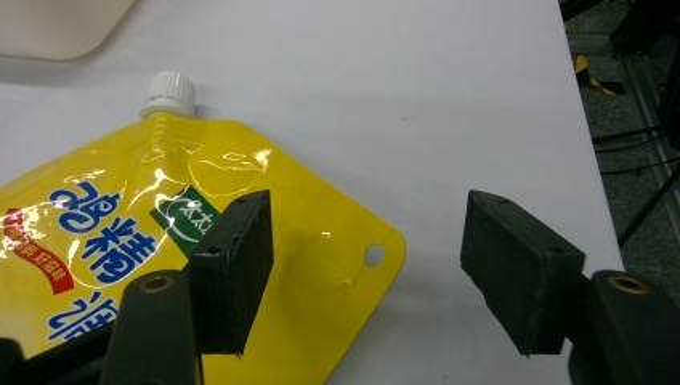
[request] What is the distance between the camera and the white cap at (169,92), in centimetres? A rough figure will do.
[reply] 15 centimetres
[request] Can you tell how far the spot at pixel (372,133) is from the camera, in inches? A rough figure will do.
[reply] 6 inches
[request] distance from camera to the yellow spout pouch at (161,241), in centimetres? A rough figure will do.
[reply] 13 centimetres
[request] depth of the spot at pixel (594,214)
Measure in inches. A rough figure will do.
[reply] 5 inches
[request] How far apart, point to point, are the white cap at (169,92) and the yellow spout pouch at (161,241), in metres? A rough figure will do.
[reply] 0.07 metres
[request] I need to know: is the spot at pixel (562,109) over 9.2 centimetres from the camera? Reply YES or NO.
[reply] YES
